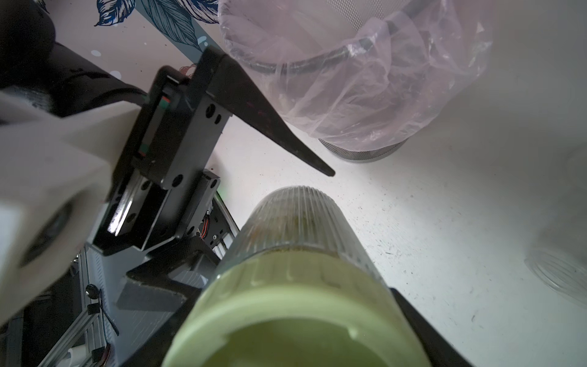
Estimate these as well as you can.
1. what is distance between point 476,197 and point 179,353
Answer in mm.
A string stretched from point 476,197 to point 179,353 would measure 394 mm.
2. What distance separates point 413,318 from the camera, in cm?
From where the picture was taken, point 413,318 is about 7.1 cm away.
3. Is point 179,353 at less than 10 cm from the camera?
yes
